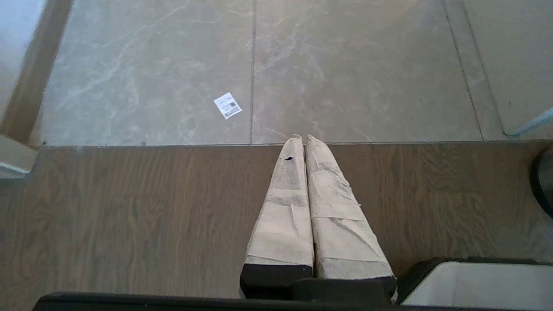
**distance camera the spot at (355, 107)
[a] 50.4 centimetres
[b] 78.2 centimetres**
b

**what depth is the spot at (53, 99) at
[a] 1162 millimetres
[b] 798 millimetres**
b

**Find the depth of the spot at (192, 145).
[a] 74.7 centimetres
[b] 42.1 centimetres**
a

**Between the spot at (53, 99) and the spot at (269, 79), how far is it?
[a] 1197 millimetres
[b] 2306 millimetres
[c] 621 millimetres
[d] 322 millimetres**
c

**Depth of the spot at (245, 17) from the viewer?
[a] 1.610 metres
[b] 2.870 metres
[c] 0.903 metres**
c

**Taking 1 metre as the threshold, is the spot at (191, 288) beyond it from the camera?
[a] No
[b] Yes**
a

